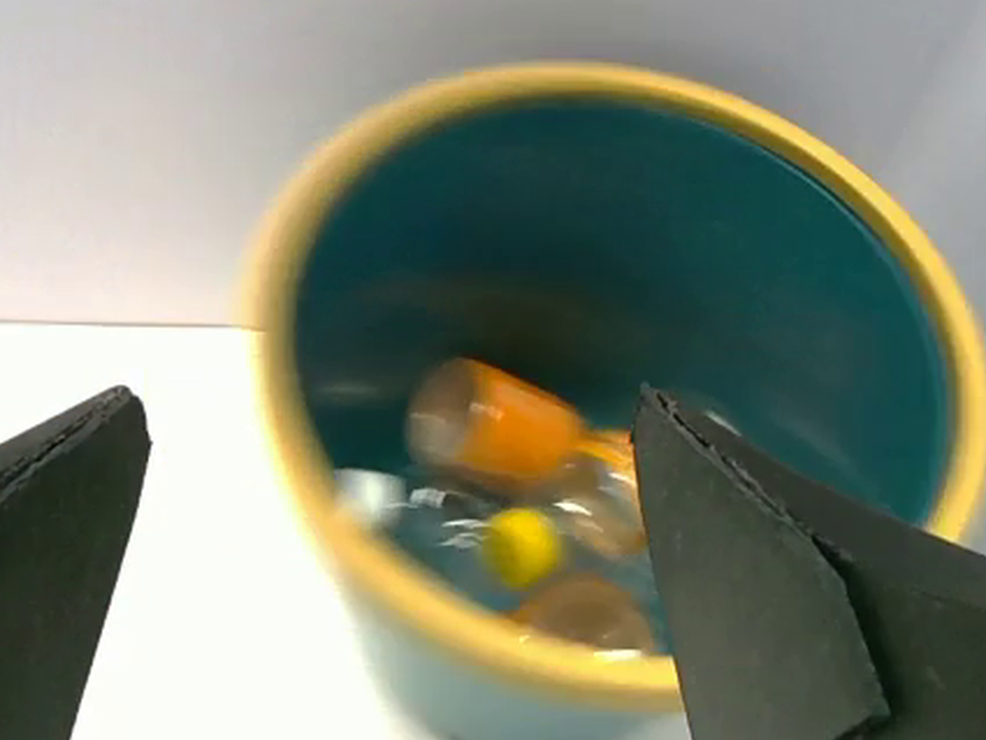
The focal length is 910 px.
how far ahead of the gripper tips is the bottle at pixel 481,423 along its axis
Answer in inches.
About 6.4 in
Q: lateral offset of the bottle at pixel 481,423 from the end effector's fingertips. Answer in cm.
3.2 cm right
